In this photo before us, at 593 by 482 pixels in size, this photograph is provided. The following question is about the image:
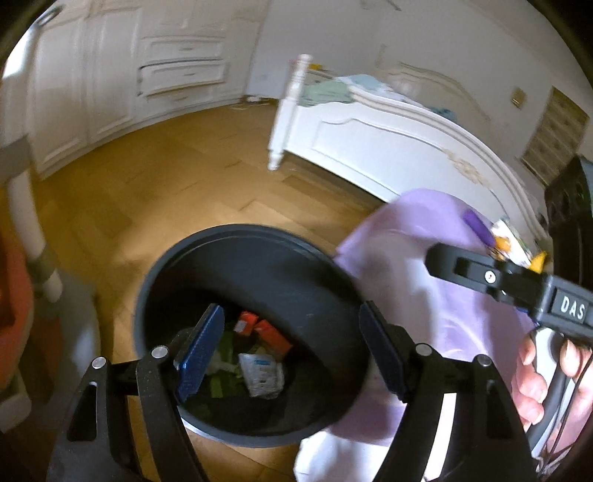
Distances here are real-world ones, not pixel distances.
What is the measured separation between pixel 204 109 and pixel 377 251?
7.473ft

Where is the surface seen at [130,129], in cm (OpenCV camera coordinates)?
(-120.6, -88.5, 124.3)

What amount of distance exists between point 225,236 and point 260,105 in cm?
259.4

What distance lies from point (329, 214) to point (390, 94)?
69.8 cm

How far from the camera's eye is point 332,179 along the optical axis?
1415 mm

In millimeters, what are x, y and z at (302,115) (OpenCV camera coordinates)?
(61, -682, 1047)

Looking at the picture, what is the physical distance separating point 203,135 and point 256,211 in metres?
0.898

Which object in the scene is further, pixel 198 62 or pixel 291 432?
pixel 198 62

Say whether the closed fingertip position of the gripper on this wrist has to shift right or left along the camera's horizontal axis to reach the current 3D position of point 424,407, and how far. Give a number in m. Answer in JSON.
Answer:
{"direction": "right", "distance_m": 0.039}

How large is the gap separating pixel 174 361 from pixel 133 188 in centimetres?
116.7

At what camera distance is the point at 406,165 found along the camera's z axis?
966mm

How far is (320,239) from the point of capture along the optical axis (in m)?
1.008

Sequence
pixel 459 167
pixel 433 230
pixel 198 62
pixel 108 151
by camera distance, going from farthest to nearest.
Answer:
pixel 198 62 > pixel 108 151 > pixel 459 167 > pixel 433 230

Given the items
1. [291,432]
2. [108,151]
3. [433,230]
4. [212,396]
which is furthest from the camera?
[108,151]

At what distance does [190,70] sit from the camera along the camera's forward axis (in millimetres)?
1314

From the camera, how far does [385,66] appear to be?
202.9cm

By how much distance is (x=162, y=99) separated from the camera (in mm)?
1326

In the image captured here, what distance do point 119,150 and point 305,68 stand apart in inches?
49.15

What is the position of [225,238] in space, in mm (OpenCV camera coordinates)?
(-90, -12, 308)

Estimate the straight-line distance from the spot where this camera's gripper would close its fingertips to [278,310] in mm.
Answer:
297

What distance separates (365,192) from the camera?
4.679 feet

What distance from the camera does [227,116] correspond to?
5.841ft

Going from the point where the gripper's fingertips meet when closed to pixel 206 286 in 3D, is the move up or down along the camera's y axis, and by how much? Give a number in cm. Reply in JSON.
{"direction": "down", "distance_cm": 2.7}

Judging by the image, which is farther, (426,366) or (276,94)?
(276,94)

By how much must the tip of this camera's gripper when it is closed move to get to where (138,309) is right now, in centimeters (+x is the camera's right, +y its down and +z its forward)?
(-16.1, 3.1, 6.8)

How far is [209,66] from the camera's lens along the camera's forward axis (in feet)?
4.742

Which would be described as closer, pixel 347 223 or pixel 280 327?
pixel 280 327
